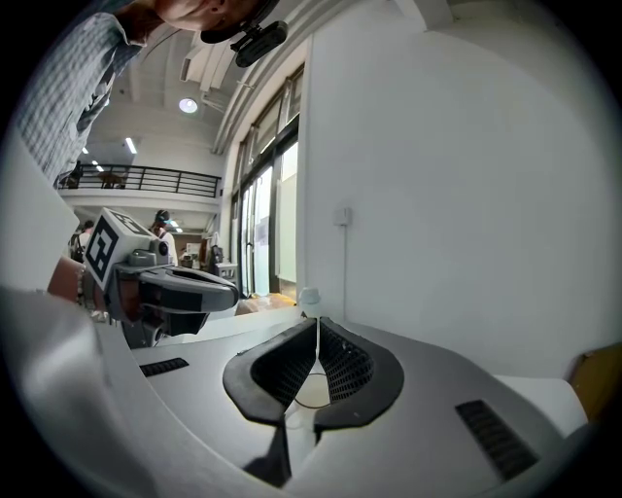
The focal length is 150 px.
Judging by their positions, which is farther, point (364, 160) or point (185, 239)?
point (185, 239)

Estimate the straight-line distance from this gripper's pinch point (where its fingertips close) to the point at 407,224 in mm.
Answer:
535

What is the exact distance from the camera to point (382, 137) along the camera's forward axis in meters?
0.550

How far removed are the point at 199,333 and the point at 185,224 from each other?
472.4 centimetres

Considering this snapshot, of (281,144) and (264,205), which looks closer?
(281,144)

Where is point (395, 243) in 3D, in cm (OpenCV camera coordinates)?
(30.1, -0.9, 53.0)

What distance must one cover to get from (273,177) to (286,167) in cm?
23.3

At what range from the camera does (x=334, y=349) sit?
85 mm

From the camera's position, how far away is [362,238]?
63.4cm

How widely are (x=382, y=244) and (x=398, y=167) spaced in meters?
0.325

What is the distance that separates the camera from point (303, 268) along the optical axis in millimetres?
906

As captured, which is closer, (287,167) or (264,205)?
(287,167)

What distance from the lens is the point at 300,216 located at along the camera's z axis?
36.70 inches

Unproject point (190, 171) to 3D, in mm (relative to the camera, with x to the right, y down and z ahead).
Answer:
(-3929, -2294, 3381)

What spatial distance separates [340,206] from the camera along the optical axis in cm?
72.7

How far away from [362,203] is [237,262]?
3.200m

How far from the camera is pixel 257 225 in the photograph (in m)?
2.381

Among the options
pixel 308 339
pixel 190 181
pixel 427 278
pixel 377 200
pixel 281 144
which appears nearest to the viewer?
pixel 308 339

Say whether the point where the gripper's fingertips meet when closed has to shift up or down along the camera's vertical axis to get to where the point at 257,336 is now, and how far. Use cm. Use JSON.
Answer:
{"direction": "down", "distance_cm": 30.0}

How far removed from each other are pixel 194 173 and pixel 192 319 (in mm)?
5510

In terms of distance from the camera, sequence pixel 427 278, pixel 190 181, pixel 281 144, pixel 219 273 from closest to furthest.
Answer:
1. pixel 427 278
2. pixel 281 144
3. pixel 219 273
4. pixel 190 181

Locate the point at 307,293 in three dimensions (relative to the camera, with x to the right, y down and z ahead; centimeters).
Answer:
(-3.6, 17.3, 52.2)

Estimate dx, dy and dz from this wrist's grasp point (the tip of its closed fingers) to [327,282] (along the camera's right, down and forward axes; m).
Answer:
(0.059, 0.146, 0.675)

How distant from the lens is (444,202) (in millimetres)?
396

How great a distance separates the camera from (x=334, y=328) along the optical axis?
9.3 cm

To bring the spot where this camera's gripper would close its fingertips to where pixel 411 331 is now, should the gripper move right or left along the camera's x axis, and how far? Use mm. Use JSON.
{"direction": "right", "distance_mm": 362}

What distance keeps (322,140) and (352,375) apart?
1.085 meters
